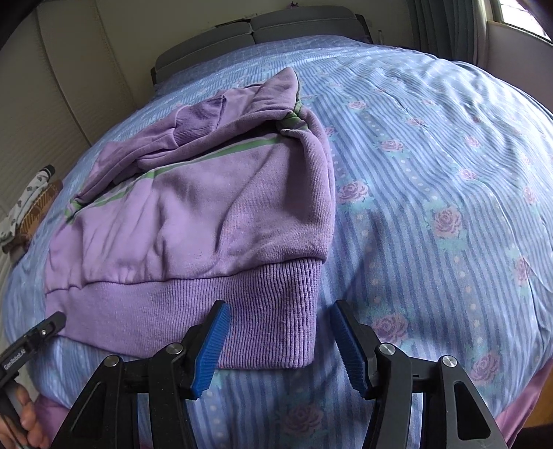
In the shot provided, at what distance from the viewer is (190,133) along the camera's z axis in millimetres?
237

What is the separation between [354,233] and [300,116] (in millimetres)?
124

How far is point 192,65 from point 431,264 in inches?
80.47

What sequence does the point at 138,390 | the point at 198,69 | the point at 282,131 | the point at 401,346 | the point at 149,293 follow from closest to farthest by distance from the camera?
1. the point at 138,390
2. the point at 401,346
3. the point at 149,293
4. the point at 282,131
5. the point at 198,69

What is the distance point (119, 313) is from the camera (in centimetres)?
12.6

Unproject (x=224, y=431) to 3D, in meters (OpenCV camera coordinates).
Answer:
(-0.029, 0.109, 0.080)

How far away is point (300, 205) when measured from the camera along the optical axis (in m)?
0.134

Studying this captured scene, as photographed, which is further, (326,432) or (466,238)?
(466,238)

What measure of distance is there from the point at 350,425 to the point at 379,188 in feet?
0.442

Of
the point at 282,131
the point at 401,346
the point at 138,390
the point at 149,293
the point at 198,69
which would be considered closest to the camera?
the point at 138,390

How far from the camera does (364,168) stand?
0.151 m

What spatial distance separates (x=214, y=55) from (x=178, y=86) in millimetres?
557

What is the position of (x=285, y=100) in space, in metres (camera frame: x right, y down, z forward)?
(0.009, -0.124, 0.203)

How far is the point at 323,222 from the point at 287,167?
59 mm

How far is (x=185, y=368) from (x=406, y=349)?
93 mm

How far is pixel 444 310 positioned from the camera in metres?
0.081

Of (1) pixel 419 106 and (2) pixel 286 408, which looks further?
(1) pixel 419 106

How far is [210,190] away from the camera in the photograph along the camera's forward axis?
17.1cm

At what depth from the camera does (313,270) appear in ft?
0.339

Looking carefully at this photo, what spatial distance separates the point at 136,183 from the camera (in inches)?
8.27

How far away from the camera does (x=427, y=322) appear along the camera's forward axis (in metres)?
0.082

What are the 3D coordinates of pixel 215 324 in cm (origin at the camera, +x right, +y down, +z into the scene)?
(-2.6, 4.3, 8.9)

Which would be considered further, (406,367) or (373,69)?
(373,69)
